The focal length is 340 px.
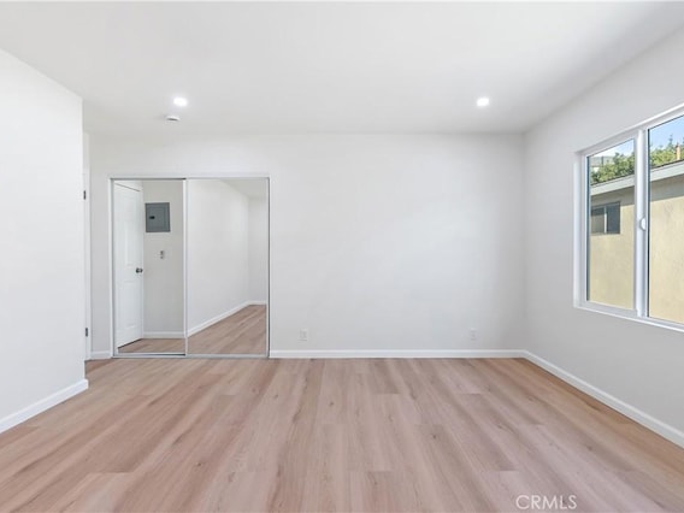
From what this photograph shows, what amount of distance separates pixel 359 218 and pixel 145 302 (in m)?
3.00

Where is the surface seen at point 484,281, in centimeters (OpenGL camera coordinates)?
(169, -29, -399)

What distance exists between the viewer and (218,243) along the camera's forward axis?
489 centimetres

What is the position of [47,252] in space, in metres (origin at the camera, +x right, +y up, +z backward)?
(-2.29, 0.03, -2.78)

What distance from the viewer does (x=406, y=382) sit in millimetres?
3232

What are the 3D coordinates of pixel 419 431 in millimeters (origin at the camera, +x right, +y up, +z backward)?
(529, -1186, -2309)

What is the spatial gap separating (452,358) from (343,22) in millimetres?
3446

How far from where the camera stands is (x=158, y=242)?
456 centimetres

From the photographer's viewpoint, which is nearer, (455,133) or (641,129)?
(641,129)

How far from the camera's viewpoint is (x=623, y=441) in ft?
6.99

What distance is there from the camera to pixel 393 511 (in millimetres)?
1591

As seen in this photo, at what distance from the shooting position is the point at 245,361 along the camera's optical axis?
3.95 m

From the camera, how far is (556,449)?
6.73 ft

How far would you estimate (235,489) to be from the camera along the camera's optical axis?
178cm

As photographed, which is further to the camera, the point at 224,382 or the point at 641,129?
the point at 224,382

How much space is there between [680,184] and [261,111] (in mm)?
3380

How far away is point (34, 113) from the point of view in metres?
2.69

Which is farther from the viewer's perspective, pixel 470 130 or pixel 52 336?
pixel 470 130

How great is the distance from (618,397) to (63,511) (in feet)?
11.6

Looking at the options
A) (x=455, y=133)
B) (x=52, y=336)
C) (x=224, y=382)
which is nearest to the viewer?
(x=52, y=336)

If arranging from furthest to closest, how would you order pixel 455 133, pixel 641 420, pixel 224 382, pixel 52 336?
pixel 455 133
pixel 224 382
pixel 52 336
pixel 641 420

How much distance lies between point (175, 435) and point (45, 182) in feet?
7.14

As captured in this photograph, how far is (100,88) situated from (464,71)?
2.95 meters
